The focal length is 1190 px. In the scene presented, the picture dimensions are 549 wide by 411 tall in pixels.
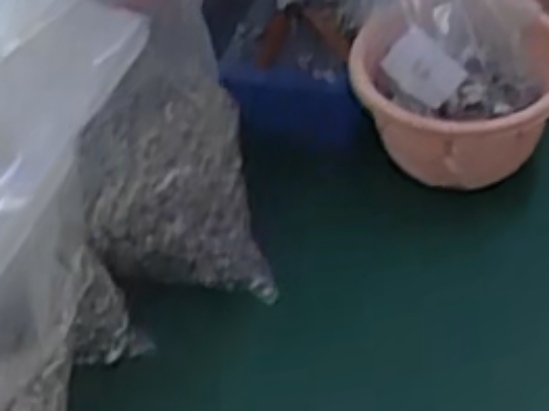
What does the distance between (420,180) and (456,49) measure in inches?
3.91

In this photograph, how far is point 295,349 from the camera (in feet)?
2.679

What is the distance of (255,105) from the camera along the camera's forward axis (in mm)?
844

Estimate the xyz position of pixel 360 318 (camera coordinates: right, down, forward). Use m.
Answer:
(0.060, 0.079, 0.829)

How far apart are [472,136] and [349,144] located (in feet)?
0.335

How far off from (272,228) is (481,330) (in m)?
0.165

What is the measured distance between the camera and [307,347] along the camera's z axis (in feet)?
2.685

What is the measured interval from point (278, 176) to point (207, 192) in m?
0.058

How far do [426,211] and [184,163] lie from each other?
181 millimetres

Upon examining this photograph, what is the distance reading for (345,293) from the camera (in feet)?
2.728

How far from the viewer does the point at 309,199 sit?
84.3 cm

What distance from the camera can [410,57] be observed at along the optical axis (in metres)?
0.856

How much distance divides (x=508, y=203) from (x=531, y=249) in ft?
0.124

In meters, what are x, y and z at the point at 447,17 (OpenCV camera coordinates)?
(0.126, -0.136, 0.857)

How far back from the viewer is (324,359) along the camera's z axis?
2.685 feet

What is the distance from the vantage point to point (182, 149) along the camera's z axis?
807 mm

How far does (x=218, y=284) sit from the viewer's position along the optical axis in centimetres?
80.8

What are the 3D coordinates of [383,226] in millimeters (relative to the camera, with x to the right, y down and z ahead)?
(78, 15, 845)
